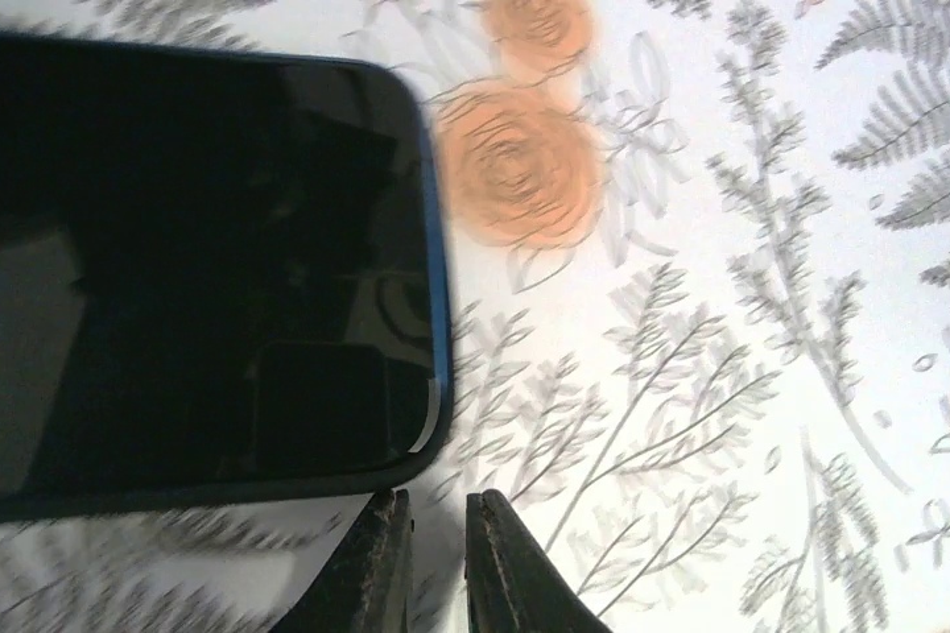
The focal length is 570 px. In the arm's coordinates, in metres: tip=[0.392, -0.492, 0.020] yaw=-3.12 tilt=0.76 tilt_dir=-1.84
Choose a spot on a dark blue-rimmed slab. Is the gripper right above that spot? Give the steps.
Dark blue-rimmed slab: at (131, 264)
Spot straight below the gripper: (430, 519)
Offset right in the image ~ -0.052 m
Offset up in the image ~ 0.042 m
Image right, in the arm's axes = (cos(yaw), sin(yaw)) = (cos(-3.12), sin(-3.12)) = (-1.000, -0.022)
Image up, in the arm's axes = (-sin(yaw), cos(yaw)) = (0.022, -1.000)
Move = offset right * image right + offset up * image up = -0.052 * (-1.000, -0.022) + 0.042 * (0.022, -1.000) = (0.053, -0.041) m
New position = tip + move = (0.392, -0.492) + (0.053, -0.041) = (0.445, -0.533) m
Distance to move = sqrt(0.053**2 + (-0.041)**2) = 0.067 m
Lined up (within 0.02 m)? 0.067 >= 0.02, so no
